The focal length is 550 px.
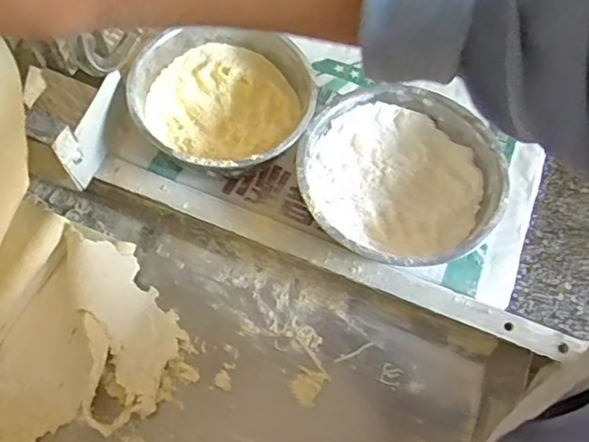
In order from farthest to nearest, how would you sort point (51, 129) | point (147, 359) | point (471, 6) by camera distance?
point (147, 359) → point (51, 129) → point (471, 6)

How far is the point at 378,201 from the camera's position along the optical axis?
70.0 cm

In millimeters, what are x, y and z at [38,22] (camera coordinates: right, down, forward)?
(-121, -94, 260)

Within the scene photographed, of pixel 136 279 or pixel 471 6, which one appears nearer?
pixel 471 6

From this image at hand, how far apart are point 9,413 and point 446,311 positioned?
0.501 m

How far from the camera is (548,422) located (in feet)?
0.873

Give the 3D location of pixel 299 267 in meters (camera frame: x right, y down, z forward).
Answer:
(0.006, 0.059, 0.698)

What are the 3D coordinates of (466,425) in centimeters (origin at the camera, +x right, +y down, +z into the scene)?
(19.3, 23.0, 61.8)

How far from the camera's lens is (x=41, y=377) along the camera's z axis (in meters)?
0.625

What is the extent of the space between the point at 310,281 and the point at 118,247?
0.240 metres

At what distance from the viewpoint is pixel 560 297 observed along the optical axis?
1290 mm

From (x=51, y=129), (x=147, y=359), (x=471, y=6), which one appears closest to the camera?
(x=471, y=6)

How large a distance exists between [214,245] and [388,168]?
0.807 feet

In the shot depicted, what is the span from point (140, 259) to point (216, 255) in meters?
0.096

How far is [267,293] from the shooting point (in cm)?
68.5

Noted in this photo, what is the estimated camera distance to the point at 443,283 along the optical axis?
0.646 meters

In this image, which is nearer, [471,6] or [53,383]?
[471,6]

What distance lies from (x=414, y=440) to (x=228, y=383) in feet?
0.719

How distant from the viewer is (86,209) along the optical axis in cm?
72.7

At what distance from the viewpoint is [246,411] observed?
62.1cm

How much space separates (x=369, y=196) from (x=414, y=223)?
6.5 cm

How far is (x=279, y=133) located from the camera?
27.35 inches

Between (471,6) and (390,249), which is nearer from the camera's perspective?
(471,6)
